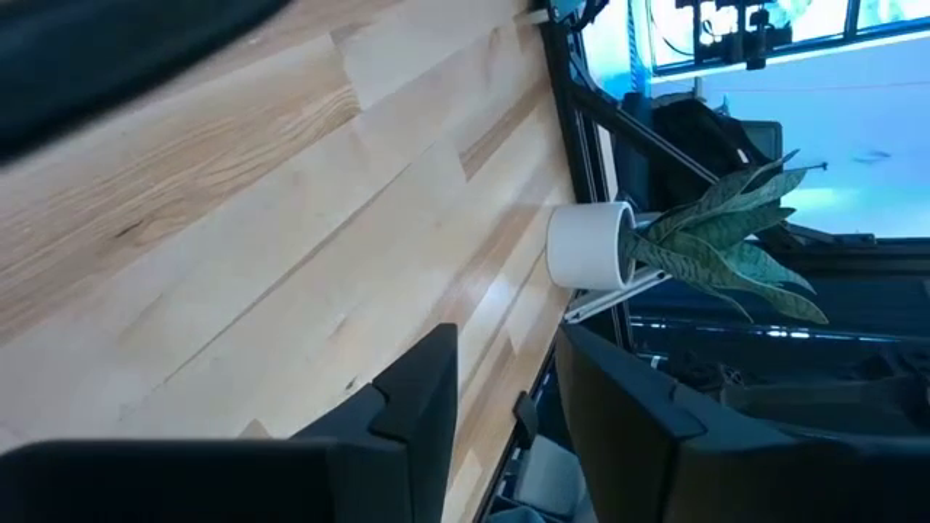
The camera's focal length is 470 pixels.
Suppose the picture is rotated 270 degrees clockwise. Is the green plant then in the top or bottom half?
Top
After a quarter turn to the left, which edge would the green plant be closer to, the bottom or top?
Top
